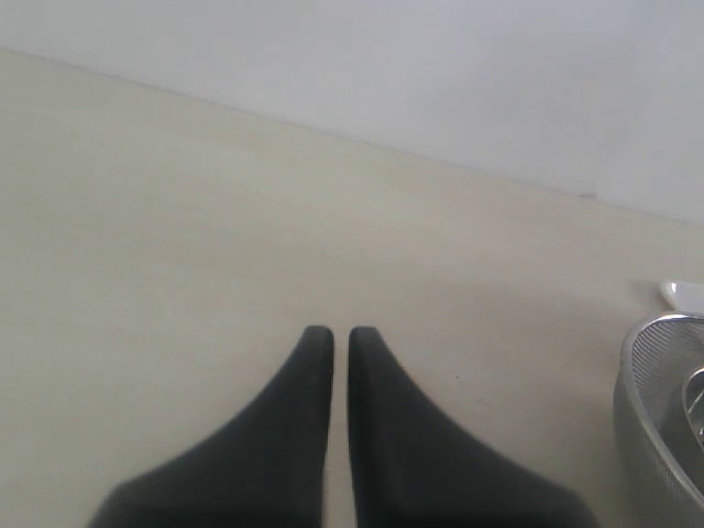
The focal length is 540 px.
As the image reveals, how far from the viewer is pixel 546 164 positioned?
2.301 feet

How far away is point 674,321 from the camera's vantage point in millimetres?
348

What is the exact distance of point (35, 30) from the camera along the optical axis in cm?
62.3

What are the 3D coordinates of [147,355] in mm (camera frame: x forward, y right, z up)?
(326, -121, -70)

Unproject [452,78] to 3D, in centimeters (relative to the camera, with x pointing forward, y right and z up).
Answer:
(63.7, 12.0, 18.9)

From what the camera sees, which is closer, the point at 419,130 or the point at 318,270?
the point at 318,270

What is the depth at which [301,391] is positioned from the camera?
95 millimetres

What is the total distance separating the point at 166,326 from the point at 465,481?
1.022ft

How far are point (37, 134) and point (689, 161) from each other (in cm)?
73.9

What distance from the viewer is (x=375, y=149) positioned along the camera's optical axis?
676 millimetres

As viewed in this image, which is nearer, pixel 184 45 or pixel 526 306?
pixel 526 306

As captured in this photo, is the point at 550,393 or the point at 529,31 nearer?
the point at 550,393

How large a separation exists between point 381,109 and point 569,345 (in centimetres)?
35.8

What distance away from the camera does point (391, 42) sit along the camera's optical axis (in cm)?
61.5

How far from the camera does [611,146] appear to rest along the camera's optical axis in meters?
0.684

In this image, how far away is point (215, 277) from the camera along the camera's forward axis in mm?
399

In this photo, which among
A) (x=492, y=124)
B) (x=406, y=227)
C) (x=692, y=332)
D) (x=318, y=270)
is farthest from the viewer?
(x=492, y=124)

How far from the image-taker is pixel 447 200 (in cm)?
60.8

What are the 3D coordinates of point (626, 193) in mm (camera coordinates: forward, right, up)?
(723, 366, 62)

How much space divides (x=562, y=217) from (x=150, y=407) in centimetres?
52.1

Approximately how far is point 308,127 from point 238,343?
388mm

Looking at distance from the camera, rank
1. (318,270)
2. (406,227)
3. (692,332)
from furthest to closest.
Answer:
(406,227) → (318,270) → (692,332)

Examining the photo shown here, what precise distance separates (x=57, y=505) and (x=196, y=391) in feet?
0.285
